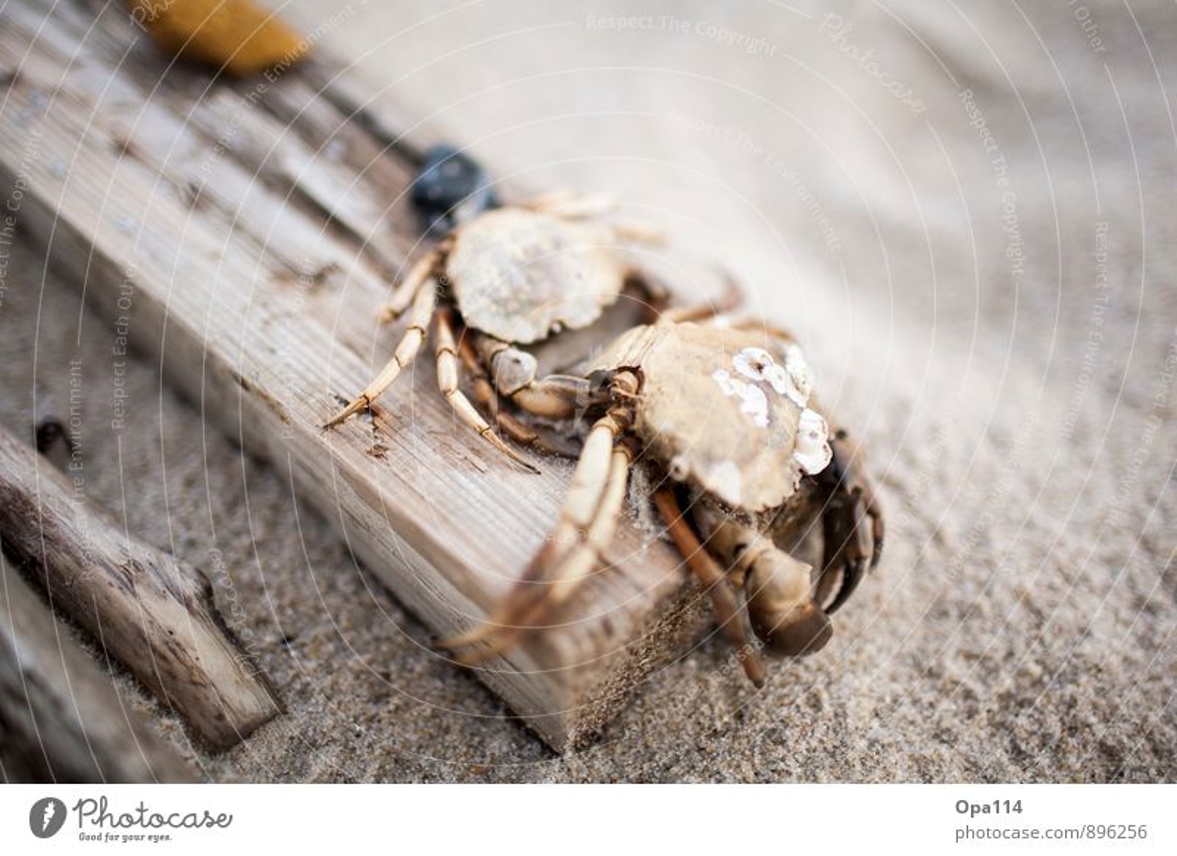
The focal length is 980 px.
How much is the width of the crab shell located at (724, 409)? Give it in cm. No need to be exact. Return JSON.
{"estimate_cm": 5}
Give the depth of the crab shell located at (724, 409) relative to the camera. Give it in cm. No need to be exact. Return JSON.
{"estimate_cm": 20}
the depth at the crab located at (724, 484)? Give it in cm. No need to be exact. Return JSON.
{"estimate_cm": 20}
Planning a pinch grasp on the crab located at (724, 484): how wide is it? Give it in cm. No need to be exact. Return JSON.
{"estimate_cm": 10}
